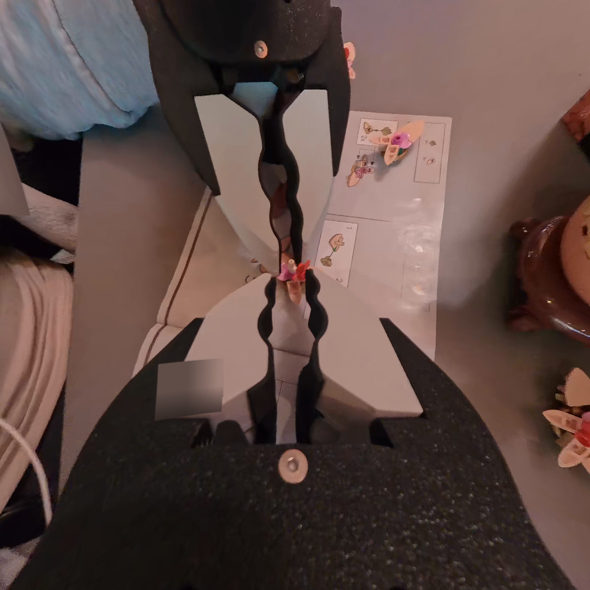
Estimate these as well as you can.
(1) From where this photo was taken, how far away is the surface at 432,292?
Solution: 15.9 cm
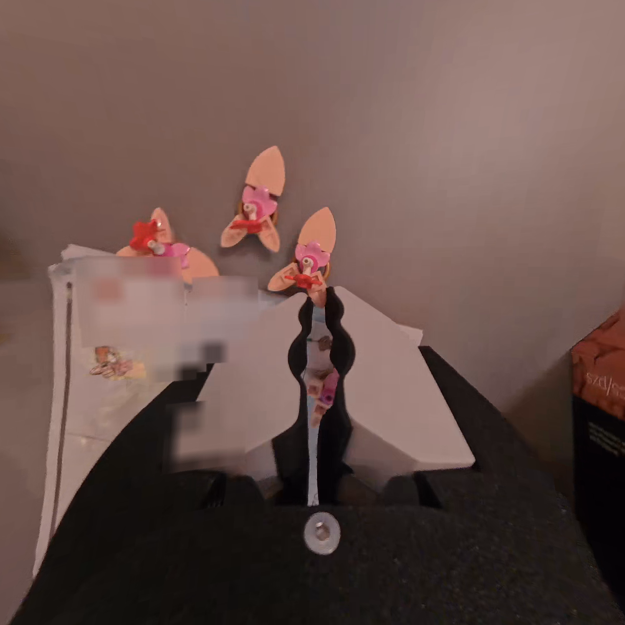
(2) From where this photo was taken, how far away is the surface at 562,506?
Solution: 5.4 cm
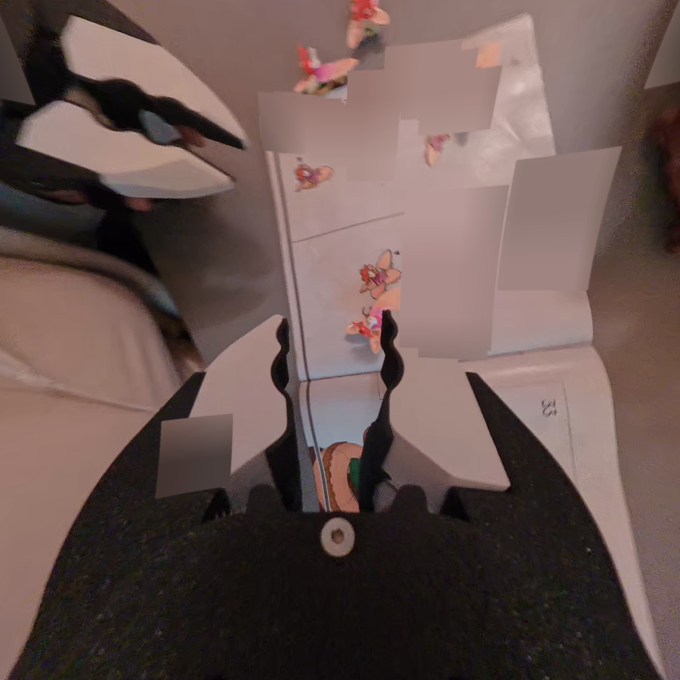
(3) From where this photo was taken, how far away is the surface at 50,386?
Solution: 16.4 cm
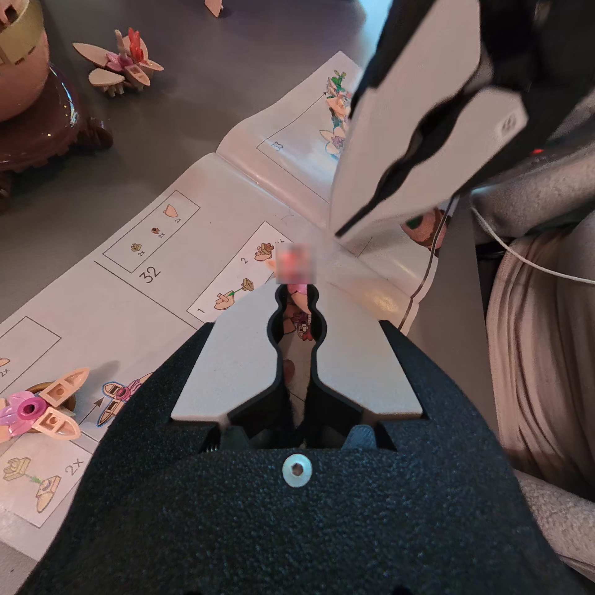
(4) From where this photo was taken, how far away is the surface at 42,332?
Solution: 11.3 cm
